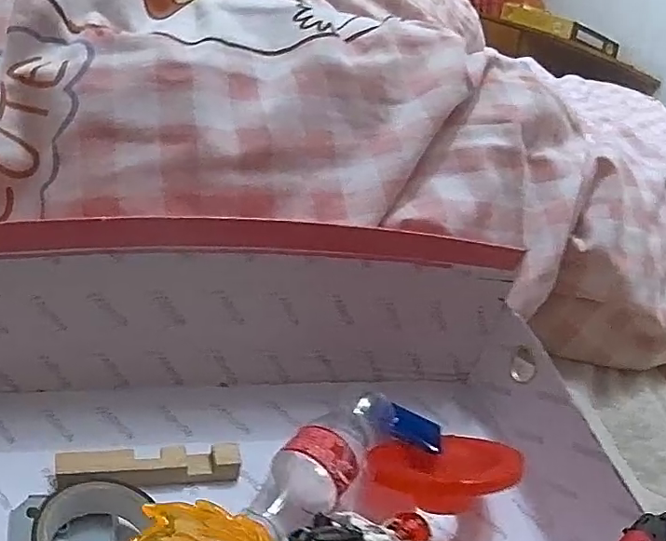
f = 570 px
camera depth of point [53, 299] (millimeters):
218
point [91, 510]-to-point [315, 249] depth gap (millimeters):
68
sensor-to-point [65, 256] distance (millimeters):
210
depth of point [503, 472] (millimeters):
220
